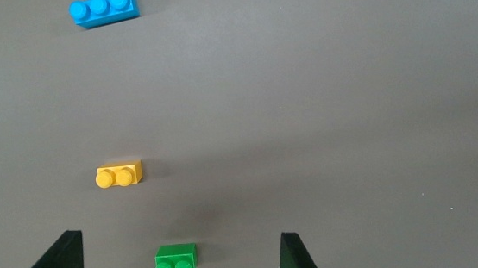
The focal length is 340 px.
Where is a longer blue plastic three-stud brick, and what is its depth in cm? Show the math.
Position in the image: (116, 6)
Opposite edges: (72, 17), (136, 1)
Size in pixels = √((136 − 72)² + (17 − 1)²) = 66 px
Real size ≈ 9.8 cm
Depth = focal length × real size ÷ size in pixels = 340 × 9.8 ÷ 66 = 50.5 cm
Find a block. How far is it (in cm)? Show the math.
Position in the image: (173, 258)
Opposite edges: (155, 262), (196, 259)
Size in pixels = √((196 − 155)² + (262 − 259)²) = 41 px
Real size ≈ 6.4 cm
Depth = focal length × real size ÷ size in pixels = 340 × 6.4 ÷ 41 = 53.1 cm
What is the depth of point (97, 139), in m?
0.56
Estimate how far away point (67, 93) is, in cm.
55.8
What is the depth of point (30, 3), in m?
0.55
